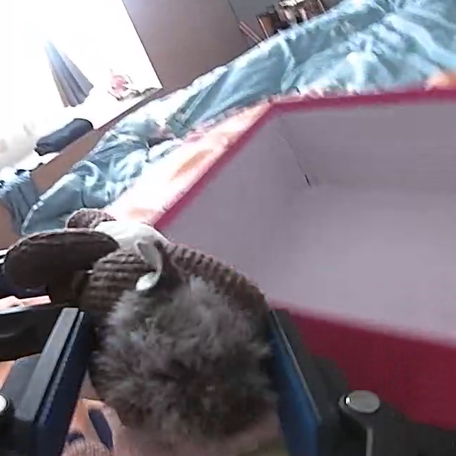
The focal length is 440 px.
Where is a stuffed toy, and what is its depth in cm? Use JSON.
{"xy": [180, 362], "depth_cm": 9.7}
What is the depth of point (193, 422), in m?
0.095
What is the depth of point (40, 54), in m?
2.414
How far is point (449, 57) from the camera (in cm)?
79.2
